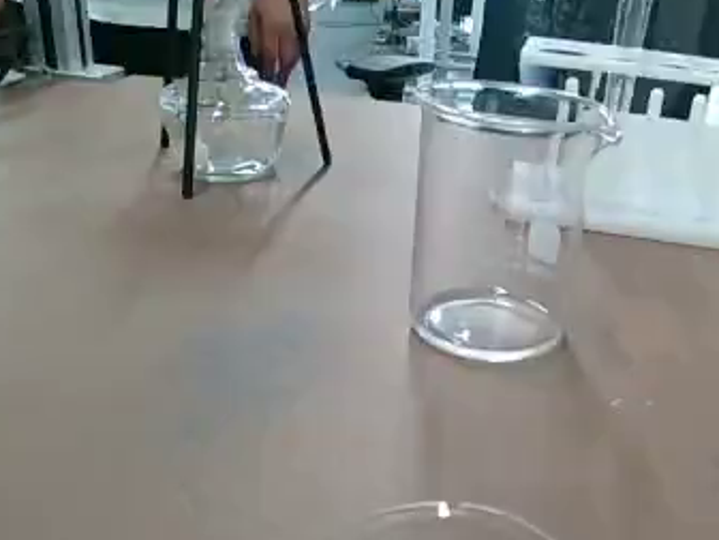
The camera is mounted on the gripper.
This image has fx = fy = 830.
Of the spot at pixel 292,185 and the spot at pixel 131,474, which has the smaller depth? the spot at pixel 131,474
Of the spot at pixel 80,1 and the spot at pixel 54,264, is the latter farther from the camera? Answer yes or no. No
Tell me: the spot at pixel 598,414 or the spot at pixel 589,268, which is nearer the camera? Should be the spot at pixel 598,414.
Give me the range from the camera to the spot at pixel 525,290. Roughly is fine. About 33 centimetres from the camera.
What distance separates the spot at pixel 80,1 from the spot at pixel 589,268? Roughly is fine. Approximately 56 centimetres.
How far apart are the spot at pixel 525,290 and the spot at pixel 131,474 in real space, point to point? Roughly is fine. It's about 16 centimetres.
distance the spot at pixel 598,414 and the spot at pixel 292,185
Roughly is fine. roughly 29 centimetres
